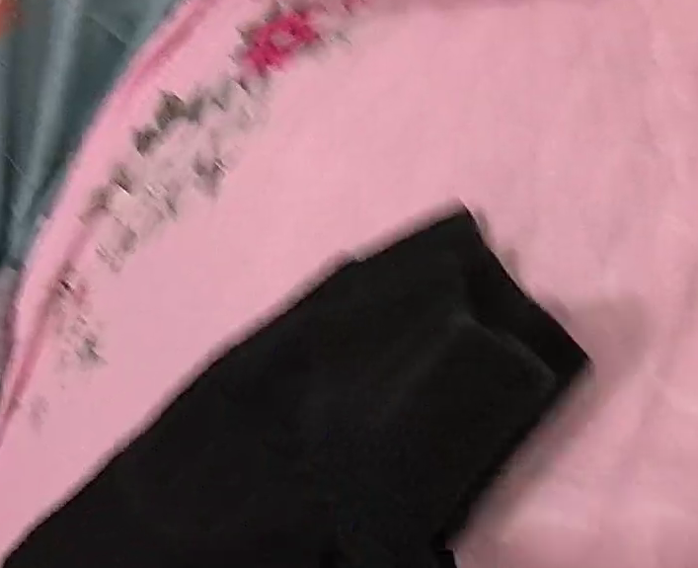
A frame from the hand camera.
<question>Looking at this photo, what's the depth of point (116, 420), in meters?</question>
<answer>Approximately 0.336 m.</answer>
<question>Looking at this photo, what's the depth of point (346, 272), in meters?</question>
<answer>Approximately 0.217 m.</answer>
<question>Looking at this photo, what's the depth of point (572, 524), in meters?</question>
<answer>Approximately 0.114 m.</answer>
<question>Looking at this photo, what's the depth of point (163, 508), in meters?</question>
<answer>Approximately 0.237 m.</answer>
